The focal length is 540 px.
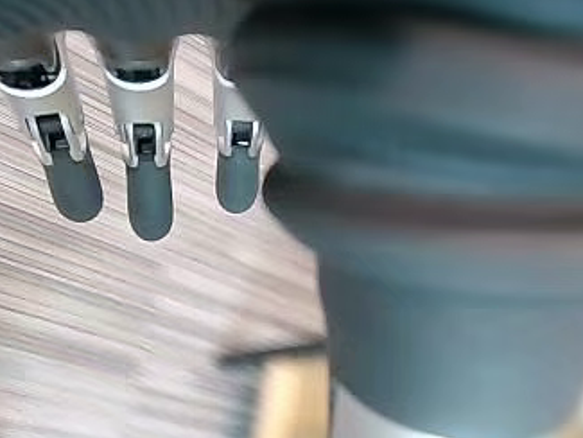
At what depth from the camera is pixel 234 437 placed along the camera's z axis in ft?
2.26

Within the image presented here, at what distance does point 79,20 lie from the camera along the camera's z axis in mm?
77

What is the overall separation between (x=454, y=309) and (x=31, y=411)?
23.41 inches

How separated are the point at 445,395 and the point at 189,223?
2.240 feet

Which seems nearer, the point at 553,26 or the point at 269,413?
the point at 553,26

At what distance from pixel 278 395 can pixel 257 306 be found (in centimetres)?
18.5

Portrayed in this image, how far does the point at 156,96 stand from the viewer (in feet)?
0.45

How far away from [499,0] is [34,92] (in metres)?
0.10

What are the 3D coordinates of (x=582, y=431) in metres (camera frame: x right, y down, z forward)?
(0.171, 0.128, 0.341)

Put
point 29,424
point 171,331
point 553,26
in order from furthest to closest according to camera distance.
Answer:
point 171,331, point 29,424, point 553,26

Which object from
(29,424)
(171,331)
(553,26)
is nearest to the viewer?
(553,26)

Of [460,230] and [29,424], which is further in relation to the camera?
[29,424]

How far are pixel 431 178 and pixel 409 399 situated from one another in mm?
26

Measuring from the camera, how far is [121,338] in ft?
2.04

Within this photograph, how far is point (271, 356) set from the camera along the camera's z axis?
24.73 inches

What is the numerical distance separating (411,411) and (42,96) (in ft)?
0.34

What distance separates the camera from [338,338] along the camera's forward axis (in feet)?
0.22

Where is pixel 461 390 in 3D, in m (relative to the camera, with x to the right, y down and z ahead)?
(0.018, 0.019, 0.061)

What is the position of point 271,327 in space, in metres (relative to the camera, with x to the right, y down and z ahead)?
(-0.029, 0.156, 0.773)

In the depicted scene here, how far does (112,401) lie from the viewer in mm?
595

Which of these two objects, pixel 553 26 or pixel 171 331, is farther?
pixel 171 331

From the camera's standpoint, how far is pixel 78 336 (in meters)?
0.59

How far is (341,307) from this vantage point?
0.214ft
